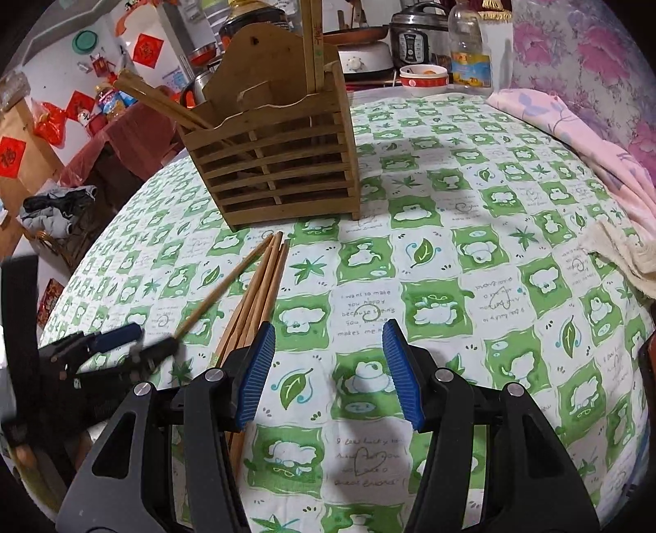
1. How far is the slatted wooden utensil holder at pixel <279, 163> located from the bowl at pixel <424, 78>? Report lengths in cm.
46.2 cm.
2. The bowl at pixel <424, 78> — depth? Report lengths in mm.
415 mm.
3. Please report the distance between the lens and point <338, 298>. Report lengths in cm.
17.4 cm.
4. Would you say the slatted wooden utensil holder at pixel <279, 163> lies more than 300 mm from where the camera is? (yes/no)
No.
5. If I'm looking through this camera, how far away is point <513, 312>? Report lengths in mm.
131 mm.
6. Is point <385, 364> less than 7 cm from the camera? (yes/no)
No.
